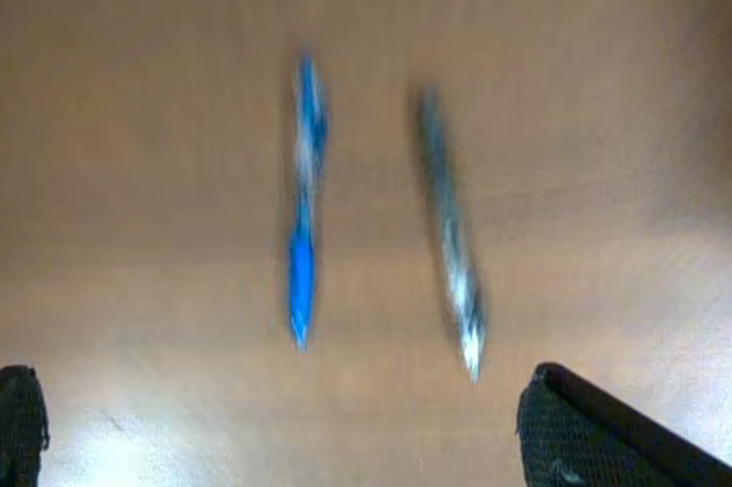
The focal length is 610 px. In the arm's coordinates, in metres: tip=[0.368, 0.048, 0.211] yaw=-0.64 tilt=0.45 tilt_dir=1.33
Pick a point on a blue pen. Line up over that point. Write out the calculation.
Blue pen: at (311, 98)
Where the gripper would land: (372, 229)
Error right in the image ≈ -0.032 m
Error up in the image ≈ 0.067 m
Image right, in the arm's axes = (cos(yaw), sin(yaw)) = (cos(-0.64), sin(-0.64)) = (0.802, -0.597)
Image up, in the arm's axes = (-sin(yaw), cos(yaw)) = (0.597, 0.802)
Move = error right × image right + error up × image up = -0.032 × (0.802, -0.597) + 0.067 × (0.597, 0.802) = (0.014, 0.073) m
New position = tip + move = (0.368, 0.048) + (0.014, 0.073) = (0.382, 0.121) m
Distance to move = √(0.014² + 0.073²) = 0.074 m
Lined up before the move (within 0.02 m)? 0.074 ≥ 0.02, so no
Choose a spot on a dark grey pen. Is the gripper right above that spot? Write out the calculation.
Dark grey pen: at (465, 294)
Where the gripper would land: (372, 229)
Error right in the image ≈ 0.047 m
Error up in the image ≈ -0.032 m
Image right, in the arm's axes = (cos(yaw), sin(yaw)) = (cos(-0.64), sin(-0.64)) = (0.802, -0.597)
Image up, in the arm's axes = (-sin(yaw), cos(yaw)) = (0.597, 0.802)
Move = error right × image right + error up × image up = 0.047 × (0.802, -0.597) + (-0.032) × (0.597, 0.802) = (0.019, -0.054) m
New position = tip + move = (0.368, 0.048) + (0.019, -0.054) = (0.387, -0.006) m
Distance to move = √(0.019² + (-0.054)²) = 0.057 m
Lined up (within 0.02 m)? 0.057 ≥ 0.02, so no
